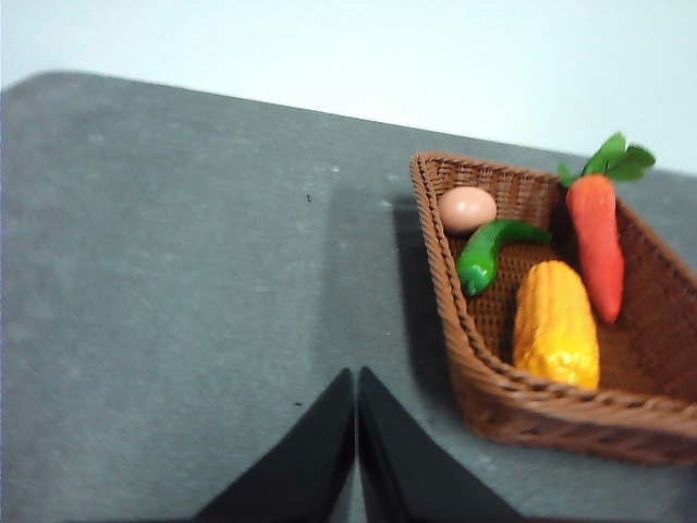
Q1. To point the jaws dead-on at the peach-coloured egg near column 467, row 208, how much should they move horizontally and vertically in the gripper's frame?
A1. right 96 mm, then down 36 mm

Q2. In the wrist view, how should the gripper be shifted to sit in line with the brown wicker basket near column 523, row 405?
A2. right 72 mm, then down 65 mm

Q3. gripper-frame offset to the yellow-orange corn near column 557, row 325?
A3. right 111 mm, then down 60 mm, then forward 144 mm

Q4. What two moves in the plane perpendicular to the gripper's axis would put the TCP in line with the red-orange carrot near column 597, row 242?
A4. right 195 mm, then down 56 mm

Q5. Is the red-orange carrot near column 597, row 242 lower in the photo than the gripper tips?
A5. no

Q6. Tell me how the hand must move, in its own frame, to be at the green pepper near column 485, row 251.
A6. right 95 mm, then down 51 mm, then forward 245 mm

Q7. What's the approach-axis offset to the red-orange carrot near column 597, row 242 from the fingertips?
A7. 280 mm

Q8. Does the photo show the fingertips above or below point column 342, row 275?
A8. below

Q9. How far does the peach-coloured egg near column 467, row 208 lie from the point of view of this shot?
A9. 432 mm

